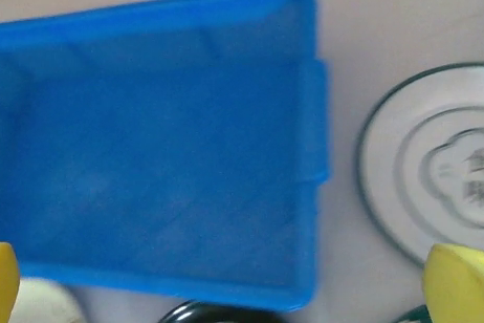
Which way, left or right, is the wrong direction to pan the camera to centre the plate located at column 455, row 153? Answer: left
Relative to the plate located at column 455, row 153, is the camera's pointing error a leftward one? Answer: yes
